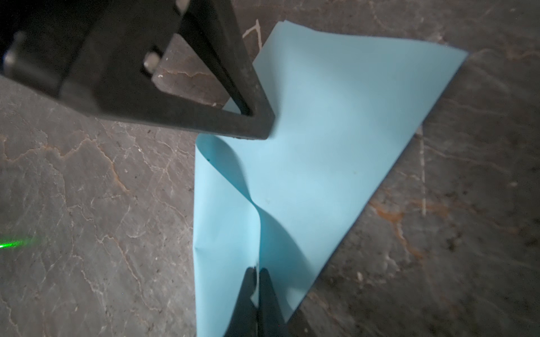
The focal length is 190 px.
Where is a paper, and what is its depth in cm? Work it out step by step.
Pixel: (283, 191)
Endpoints: (196, 298), (372, 37)
Apparent span = √((372 − 196)² + (298 − 37)²) = 315 px
Physical span ≈ 16.5 cm
Distance = focal length × physical span ÷ apparent span = 190 × 16.5 ÷ 315 = 10.0 cm
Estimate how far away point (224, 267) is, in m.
0.10
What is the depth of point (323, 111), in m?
0.10
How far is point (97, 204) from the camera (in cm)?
15.2
